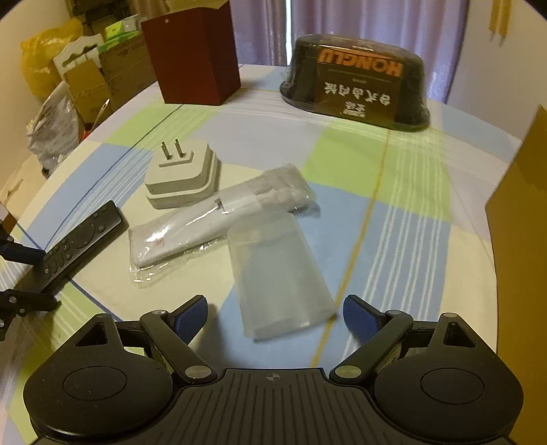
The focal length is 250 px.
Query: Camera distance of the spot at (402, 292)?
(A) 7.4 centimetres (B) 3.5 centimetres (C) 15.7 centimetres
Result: C
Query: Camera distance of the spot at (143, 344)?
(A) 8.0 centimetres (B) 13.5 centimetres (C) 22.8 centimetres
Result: A
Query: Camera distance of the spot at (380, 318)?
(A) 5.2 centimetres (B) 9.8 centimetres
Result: B
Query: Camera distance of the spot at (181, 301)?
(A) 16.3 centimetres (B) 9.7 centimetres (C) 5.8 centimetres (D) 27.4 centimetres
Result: A
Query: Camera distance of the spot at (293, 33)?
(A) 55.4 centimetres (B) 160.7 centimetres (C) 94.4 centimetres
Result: C
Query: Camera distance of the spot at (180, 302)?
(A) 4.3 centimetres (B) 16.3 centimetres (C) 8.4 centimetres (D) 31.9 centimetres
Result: B
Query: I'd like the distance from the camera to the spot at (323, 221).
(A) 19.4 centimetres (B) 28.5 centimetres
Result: A
